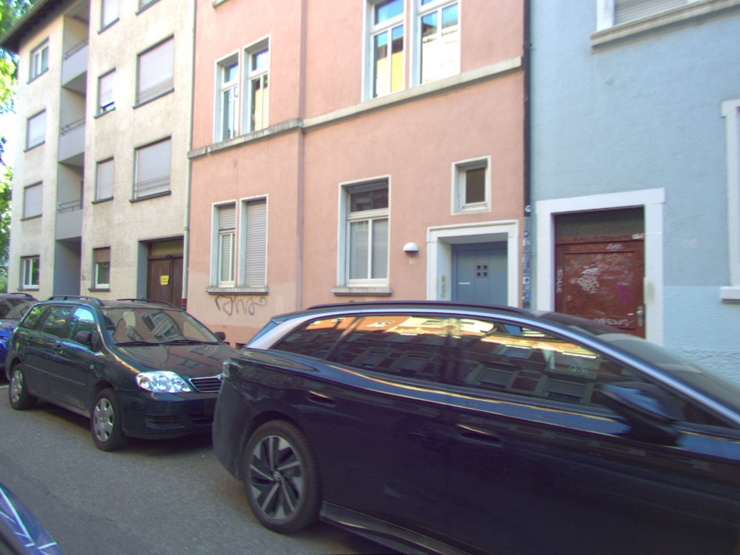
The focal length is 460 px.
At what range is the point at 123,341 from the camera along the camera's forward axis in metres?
5.81

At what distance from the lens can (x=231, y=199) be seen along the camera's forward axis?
10.5 metres

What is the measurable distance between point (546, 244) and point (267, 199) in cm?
580

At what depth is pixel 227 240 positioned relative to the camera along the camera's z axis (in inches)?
433

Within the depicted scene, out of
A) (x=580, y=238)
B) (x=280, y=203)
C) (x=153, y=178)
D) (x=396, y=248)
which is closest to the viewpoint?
(x=580, y=238)

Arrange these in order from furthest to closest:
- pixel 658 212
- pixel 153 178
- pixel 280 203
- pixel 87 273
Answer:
pixel 87 273, pixel 153 178, pixel 280 203, pixel 658 212

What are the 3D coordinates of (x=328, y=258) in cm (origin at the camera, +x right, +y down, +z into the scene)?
(-79, -35, 883)

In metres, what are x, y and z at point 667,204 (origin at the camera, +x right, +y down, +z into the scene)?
(3.59, -0.86, 5.53)

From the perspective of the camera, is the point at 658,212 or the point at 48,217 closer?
the point at 658,212

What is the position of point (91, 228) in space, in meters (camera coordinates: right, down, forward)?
(-9.06, -1.56, 15.12)

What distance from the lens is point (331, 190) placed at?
8.82m

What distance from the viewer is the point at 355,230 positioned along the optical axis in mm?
8834

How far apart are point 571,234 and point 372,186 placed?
3.61m

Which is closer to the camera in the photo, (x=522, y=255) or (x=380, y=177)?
(x=522, y=255)

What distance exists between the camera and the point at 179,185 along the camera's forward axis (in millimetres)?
12100

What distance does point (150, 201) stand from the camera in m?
12.9

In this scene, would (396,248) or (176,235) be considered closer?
(396,248)

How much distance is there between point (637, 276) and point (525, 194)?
180 centimetres

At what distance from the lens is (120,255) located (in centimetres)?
1385

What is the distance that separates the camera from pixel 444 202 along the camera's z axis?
7.34 m

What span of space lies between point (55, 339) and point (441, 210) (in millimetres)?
5536

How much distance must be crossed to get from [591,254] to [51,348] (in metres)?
6.86

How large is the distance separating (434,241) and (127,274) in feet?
33.2
